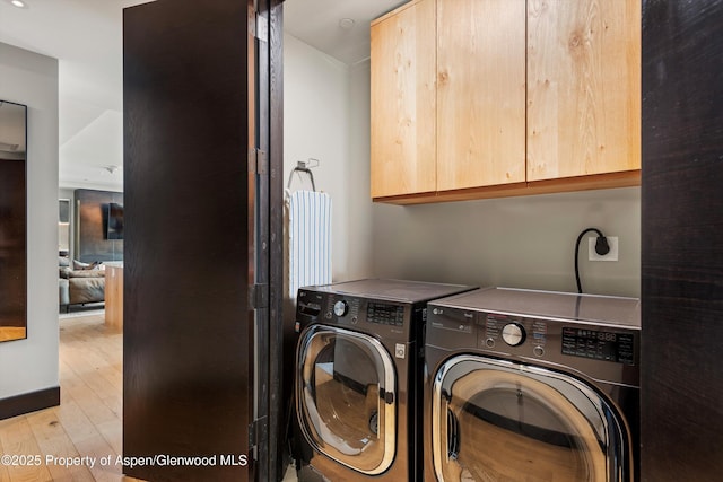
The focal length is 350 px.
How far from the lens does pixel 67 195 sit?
785 centimetres

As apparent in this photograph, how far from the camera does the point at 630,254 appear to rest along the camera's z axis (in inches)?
60.1

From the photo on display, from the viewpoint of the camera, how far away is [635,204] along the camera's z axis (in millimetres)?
1520

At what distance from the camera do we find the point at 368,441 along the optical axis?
1.50 meters

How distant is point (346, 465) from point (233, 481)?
18.7 inches

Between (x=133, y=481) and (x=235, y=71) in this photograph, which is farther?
(x=133, y=481)

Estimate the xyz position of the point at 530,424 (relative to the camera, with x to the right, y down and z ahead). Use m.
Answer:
(0.54, 0.59, 1.13)

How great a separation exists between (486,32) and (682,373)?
1.47m

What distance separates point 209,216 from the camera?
150 cm

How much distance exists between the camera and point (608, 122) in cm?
124

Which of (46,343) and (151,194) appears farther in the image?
(46,343)

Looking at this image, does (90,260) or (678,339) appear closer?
(678,339)

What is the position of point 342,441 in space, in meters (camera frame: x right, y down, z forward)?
(-0.08, 0.91, 1.59)

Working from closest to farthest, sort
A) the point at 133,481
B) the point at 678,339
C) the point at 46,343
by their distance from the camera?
the point at 678,339
the point at 133,481
the point at 46,343

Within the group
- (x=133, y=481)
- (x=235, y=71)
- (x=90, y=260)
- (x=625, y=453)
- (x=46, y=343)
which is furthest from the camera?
(x=90, y=260)

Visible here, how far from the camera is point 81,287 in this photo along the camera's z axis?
5805mm

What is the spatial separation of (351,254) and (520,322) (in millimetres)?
1508

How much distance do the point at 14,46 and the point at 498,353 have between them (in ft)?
11.2

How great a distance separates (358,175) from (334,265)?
0.67 meters

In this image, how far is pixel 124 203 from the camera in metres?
1.71

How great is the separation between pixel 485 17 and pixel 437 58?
0.26 m

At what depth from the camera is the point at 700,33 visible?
0.55 meters

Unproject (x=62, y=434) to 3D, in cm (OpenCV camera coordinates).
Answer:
(-181, 117, 213)
